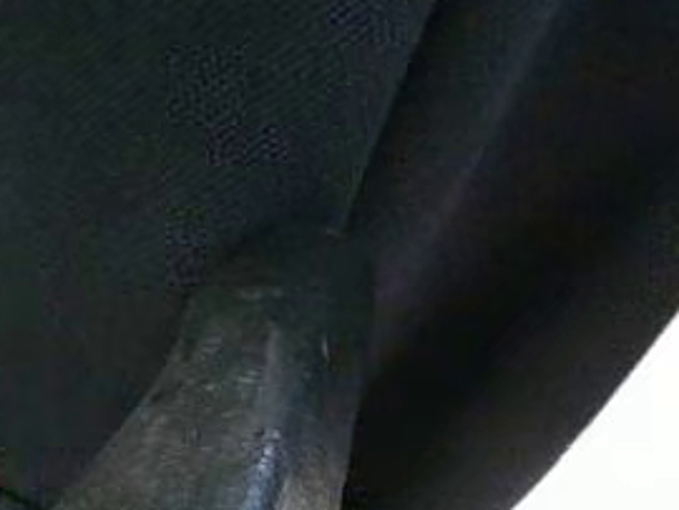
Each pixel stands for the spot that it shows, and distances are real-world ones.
Question: Point (416, 443) to point (504, 380), how far?
Answer: about 1.3 cm

Question: Given point (209, 189) and point (469, 493), return the one farther from the camera.
Answer: point (469, 493)

Question: Estimate how far from the lens point (69, 121) is.
Answer: about 9.3 cm

